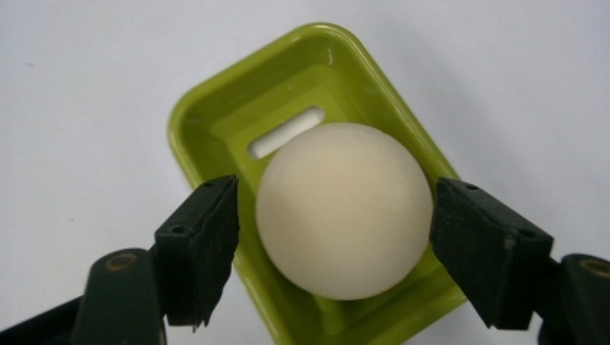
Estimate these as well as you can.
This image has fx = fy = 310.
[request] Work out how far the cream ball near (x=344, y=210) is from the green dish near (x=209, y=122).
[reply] approx. 7.7 cm
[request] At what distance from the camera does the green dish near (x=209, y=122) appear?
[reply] approx. 14.6 cm
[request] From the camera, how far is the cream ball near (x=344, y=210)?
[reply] approx. 11.3 cm
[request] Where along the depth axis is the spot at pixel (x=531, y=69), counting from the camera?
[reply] approx. 16.6 cm
